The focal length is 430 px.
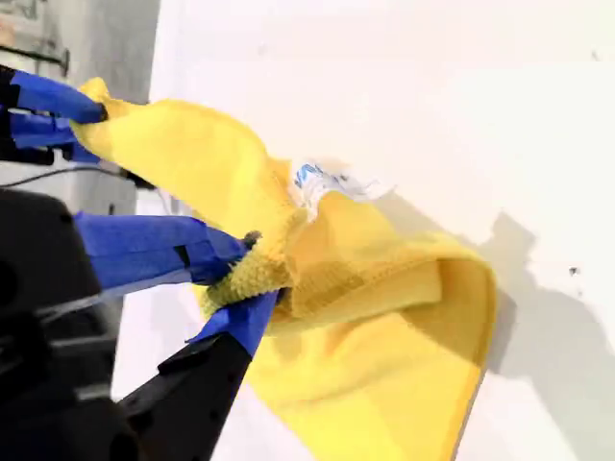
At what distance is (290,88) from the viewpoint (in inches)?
11.94

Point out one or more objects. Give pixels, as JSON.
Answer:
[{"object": "towel", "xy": [385, 317]}, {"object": "tag", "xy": [332, 182]}]

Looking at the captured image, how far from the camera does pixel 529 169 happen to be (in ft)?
0.601

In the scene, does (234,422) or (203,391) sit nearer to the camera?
(203,391)

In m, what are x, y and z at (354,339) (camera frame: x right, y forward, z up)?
(0.023, 0.234, -0.059)

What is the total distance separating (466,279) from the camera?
191 millimetres

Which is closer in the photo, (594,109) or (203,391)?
(203,391)

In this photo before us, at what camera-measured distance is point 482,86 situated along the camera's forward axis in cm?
20.0

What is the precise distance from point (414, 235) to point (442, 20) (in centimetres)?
10.7

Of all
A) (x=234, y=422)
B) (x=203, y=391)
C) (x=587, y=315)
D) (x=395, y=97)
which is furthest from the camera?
(x=234, y=422)

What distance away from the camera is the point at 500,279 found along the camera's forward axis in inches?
7.49

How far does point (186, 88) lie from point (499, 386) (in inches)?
14.19

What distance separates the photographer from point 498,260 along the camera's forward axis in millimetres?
192

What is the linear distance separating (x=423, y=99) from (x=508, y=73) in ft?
0.144

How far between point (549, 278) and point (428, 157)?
81 mm

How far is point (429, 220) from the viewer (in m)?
0.219

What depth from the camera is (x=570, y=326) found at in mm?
169

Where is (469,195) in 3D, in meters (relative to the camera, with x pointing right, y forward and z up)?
(0.074, 0.203, 0.016)
